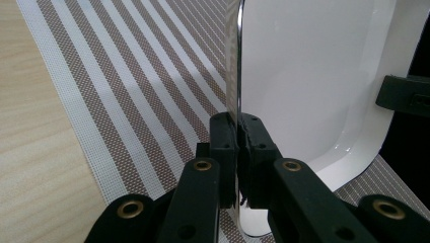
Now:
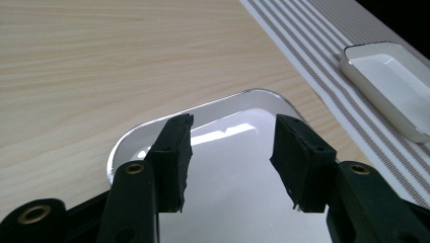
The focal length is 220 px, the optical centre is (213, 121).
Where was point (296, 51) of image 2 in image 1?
[90, 78]
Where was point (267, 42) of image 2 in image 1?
[30, 65]
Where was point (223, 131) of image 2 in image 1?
out of view
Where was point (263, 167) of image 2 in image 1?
out of view
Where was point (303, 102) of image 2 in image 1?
[50, 191]
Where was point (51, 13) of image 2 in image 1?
out of view
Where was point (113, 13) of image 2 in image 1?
out of view
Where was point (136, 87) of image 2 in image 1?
out of view
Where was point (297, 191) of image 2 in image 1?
on the gripper
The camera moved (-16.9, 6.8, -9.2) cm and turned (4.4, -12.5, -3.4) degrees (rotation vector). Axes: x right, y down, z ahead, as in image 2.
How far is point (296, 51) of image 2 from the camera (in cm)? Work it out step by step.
Match in image 1: (90, 78)
Lens distortion: small
Without the rotation = (90, 78) rotated by (-4.4, 12.5, 3.4) degrees = (150, 93)
Shift in x = 150 - 296 = -146 px
Pixels from centre = 150 - 213 = -63 px
Depth = (focal length * move right - pixels from centre * move ahead) / shift = (220 * (-16.9) - (-63) * (-9.2)) / (-146) = (-3718 - 579.6) / (-146) = -4297.6 / (-146) = 29.4 cm
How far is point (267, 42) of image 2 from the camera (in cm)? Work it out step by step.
Match in image 1: (30, 65)
Lens distortion: small
Without the rotation = (30, 65) rotated by (-4.4, 12.5, 3.4) degrees = (104, 81)
Shift in x = 104 - 267 = -163 px
Pixels from centre = 104 - 213 = -109 px
Depth = (focal length * move right - pixels from centre * move ahead) / shift = (220 * (-16.9) - (-109) * (-9.2)) / (-163) = (-3718 - 1002.8) / (-163) = -4720.8 / (-163) = 29.0 cm
